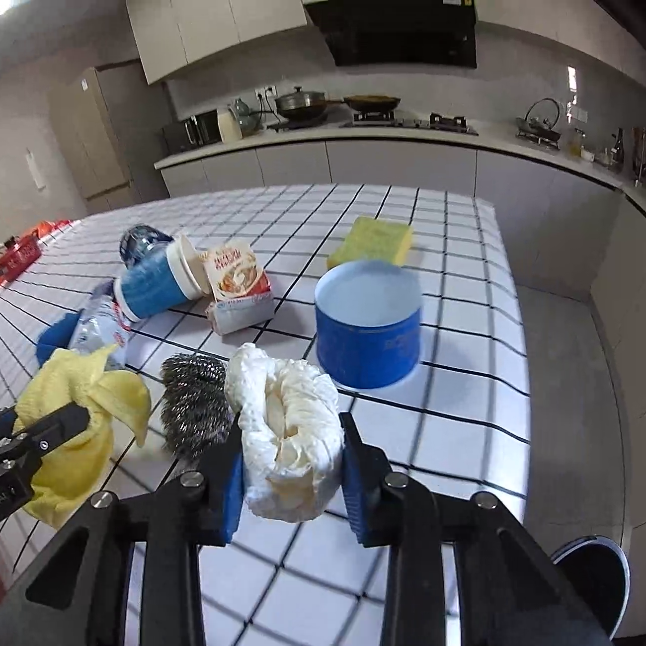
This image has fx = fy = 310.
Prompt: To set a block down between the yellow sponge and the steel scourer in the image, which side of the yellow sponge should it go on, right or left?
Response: left

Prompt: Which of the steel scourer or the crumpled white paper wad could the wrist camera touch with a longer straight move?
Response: the steel scourer

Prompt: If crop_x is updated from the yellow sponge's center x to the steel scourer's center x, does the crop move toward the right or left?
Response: left

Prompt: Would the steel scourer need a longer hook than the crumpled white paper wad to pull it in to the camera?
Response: yes

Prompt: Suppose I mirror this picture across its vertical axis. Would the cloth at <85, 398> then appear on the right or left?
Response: right

